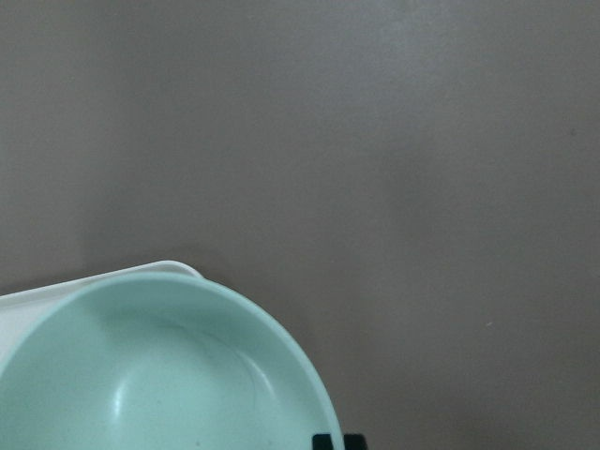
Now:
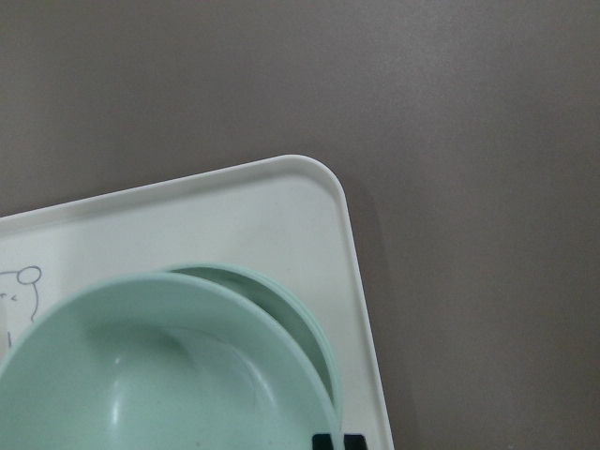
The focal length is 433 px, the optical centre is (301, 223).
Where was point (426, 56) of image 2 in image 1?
[284, 169]
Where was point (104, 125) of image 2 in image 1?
[18, 225]
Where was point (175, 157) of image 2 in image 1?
[77, 256]
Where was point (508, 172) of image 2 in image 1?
[350, 273]
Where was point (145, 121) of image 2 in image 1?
[52, 222]
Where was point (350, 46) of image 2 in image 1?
[221, 158]
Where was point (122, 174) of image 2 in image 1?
[33, 270]
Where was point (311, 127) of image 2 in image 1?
[189, 231]
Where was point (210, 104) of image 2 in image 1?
[105, 208]
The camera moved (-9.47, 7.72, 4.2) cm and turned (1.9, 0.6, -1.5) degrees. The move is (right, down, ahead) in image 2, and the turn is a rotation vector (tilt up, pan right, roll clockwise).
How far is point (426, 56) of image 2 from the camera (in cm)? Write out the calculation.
Same point in image 1: (284, 169)
Lens distortion: small
Without the rotation = (284, 169) rotated by (-1.9, -0.6, 1.5) degrees = (281, 183)
Parallax in x = 281 - 426 = -145 px
Pixels from centre = 281 - 301 = -20 px
Depth = (focal length · move right - pixels from centre · move ahead) / parallax = (433 · (-9.47) - (-20) · 4.2) / (-145) = (-4100.51 - (-84)) / (-145) = -4016.51 / (-145) = 27.7 cm
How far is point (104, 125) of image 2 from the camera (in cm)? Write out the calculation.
Same point in image 1: (18, 225)
Lens distortion: small
Without the rotation = (18, 225) rotated by (-1.9, -0.6, 1.5) degrees = (11, 232)
Parallax in y = 232 - 125 = 107 px
Pixels from centre = 232 - 223 = 9 px
Depth = (focal length · move down - pixels from centre · move ahead) / parallax = (433 · 7.72 - 9 · 4.2) / 107 = (3342.76 - 37.8) / 107 = 3304.96 / 107 = 30.9 cm
